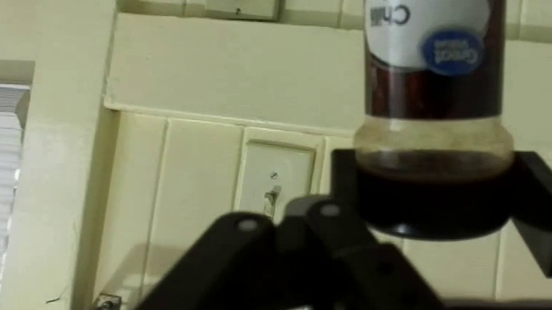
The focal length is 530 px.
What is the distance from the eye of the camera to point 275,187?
1.667 ft

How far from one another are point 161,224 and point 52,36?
234 millimetres

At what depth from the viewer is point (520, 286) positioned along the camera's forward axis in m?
0.44

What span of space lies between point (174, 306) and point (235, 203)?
0.43m

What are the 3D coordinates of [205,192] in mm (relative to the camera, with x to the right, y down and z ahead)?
(-68, 36, 537)

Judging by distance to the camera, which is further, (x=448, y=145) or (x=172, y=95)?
(x=172, y=95)

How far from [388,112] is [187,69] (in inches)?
16.08

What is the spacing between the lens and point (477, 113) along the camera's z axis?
0.455 ft

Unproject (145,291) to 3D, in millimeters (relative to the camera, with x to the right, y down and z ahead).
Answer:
(-127, 134, 553)

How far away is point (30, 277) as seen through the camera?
0.58 meters

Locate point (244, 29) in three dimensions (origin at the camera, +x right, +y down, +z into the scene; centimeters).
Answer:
(-3.0, -12.1, 51.0)

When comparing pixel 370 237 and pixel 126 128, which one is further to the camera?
pixel 126 128

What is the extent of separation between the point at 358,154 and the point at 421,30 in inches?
1.57

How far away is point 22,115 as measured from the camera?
71.2 cm

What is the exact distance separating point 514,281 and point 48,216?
1.492 feet

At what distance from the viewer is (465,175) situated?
13.9 centimetres

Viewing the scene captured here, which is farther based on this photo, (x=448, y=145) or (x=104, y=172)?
(x=104, y=172)

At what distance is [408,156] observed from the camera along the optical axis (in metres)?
0.14

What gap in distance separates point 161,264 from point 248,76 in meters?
0.21

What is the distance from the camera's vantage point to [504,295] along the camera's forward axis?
441 millimetres

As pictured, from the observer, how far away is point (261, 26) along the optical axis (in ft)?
1.65

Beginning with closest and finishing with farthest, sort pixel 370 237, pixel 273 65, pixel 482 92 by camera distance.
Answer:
pixel 370 237
pixel 482 92
pixel 273 65

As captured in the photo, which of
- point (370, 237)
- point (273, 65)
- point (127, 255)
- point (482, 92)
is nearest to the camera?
point (370, 237)
